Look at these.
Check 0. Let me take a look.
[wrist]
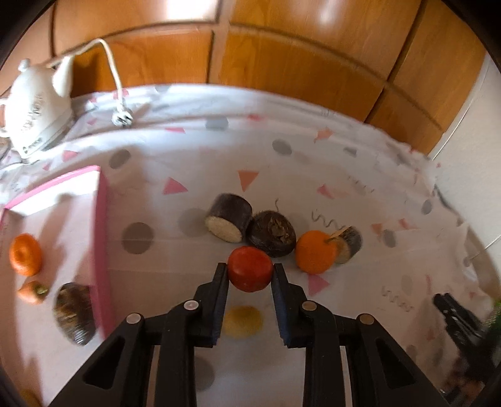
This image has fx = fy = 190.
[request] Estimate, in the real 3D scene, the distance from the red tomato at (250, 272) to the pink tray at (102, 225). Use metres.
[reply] 0.134 meters
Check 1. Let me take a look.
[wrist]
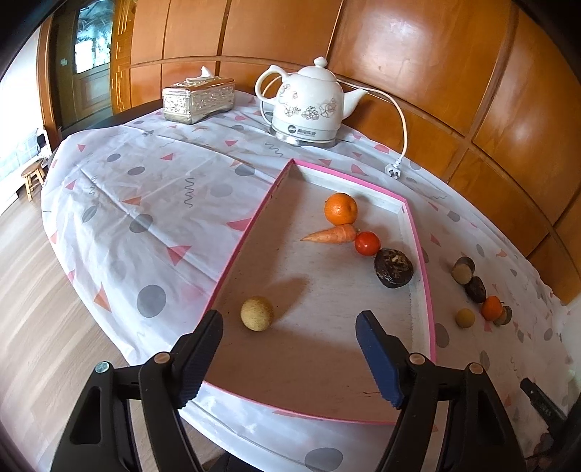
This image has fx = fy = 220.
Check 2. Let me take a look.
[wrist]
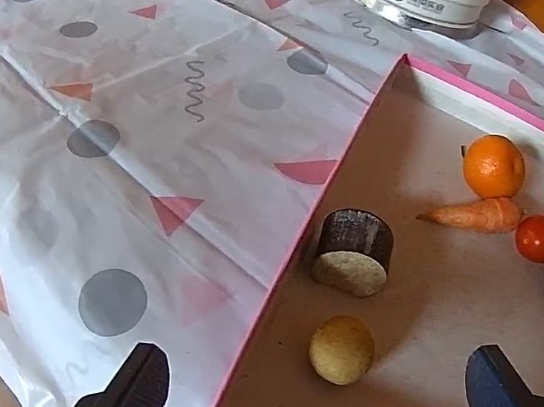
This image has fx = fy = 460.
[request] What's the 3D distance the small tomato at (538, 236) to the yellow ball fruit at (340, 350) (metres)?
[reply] 0.142 meters
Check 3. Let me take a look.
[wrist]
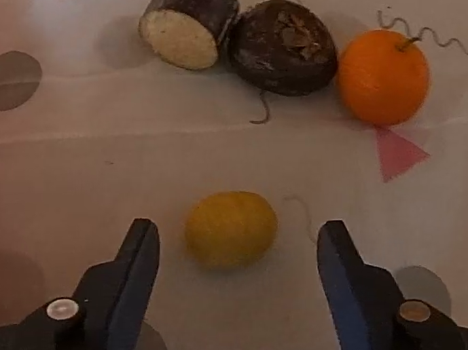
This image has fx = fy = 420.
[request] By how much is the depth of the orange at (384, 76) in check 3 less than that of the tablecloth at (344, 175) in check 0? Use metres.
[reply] 0.121 meters
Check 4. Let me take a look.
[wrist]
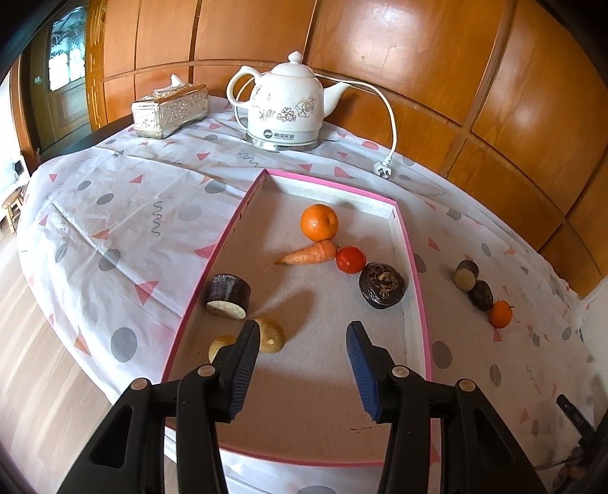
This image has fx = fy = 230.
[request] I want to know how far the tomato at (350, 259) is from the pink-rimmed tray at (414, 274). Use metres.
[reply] 0.067 meters
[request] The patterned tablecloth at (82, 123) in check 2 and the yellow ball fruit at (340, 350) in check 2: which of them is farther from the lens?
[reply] the patterned tablecloth
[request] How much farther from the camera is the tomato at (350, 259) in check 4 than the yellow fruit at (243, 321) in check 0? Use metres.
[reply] 0.102 meters
